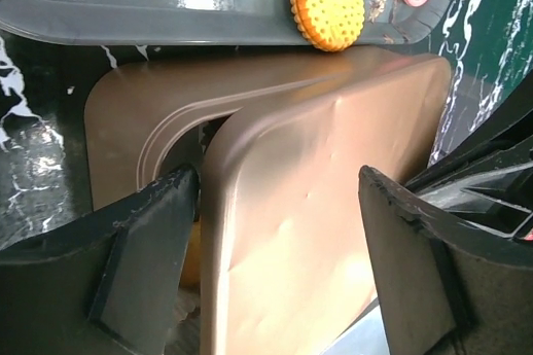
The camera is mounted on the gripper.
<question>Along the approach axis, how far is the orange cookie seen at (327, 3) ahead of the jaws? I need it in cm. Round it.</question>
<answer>9 cm</answer>
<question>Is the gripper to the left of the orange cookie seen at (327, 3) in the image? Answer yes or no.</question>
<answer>yes</answer>
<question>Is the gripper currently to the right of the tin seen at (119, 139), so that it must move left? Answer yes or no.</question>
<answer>yes</answer>
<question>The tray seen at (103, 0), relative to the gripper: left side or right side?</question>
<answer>left</answer>
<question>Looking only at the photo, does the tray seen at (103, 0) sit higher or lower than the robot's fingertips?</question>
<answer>higher</answer>
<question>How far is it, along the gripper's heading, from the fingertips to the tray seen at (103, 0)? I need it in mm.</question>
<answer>47 mm</answer>
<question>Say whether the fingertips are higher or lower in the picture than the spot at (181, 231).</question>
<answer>higher</answer>
